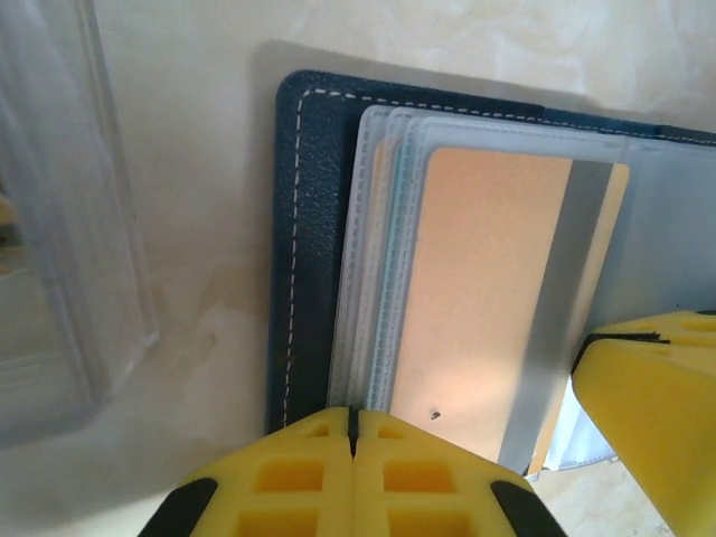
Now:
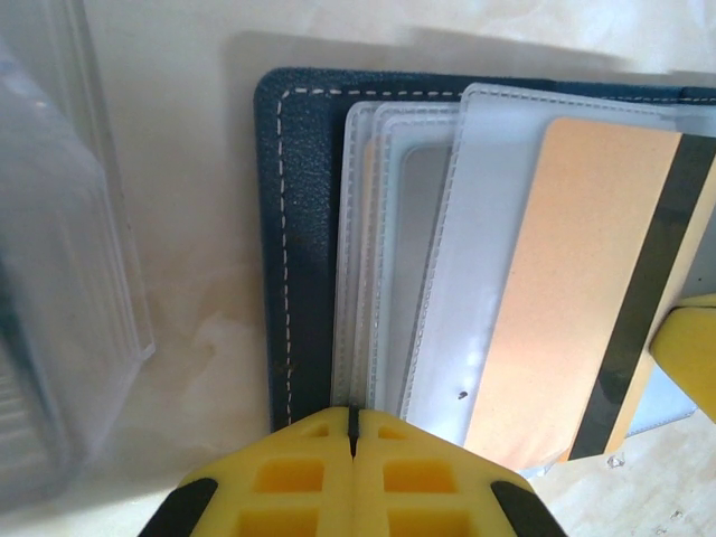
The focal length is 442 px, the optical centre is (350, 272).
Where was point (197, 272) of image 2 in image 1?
[200, 261]
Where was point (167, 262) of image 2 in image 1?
[171, 250]
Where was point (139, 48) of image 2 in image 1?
[147, 44]
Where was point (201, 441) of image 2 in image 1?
[202, 432]
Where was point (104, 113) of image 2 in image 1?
[113, 104]
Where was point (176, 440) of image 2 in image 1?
[177, 431]
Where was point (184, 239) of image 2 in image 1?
[187, 228]
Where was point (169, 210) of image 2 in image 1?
[173, 200]
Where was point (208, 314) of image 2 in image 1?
[210, 303]
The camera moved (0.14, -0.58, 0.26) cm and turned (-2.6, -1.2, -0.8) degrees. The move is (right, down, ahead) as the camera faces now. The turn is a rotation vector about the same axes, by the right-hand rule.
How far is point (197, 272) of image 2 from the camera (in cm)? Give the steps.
In image 1: (200, 261)
Lens distortion: small
Corrected for the turn = (200, 261) rotated by (2.6, 1.2, 0.8) degrees = (210, 239)
Disparity in y = 239 - 272 = -33 px
Pixels from centre = 239 - 272 = -33 px
Depth = (focal length * move down - pixels from centre * move ahead) / disparity = (442 * (-0.58) - (-33) * 0.26) / (-33) = (-256.36 - (-8.58)) / (-33) = -247.78 / (-33) = 7.5 cm
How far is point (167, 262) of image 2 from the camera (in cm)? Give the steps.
In image 1: (171, 250)
Lens distortion: small
Corrected for the turn = (171, 250) rotated by (2.6, 1.2, 0.8) degrees = (182, 228)
Disparity in y = 228 - 262 = -34 px
Pixels from centre = 228 - 272 = -44 px
Depth = (focal length * move down - pixels from centre * move ahead) / disparity = (442 * (-0.58) - (-44) * 0.26) / (-34) = (-256.36 - (-11.44)) / (-34) = -244.92 / (-34) = 7.2 cm
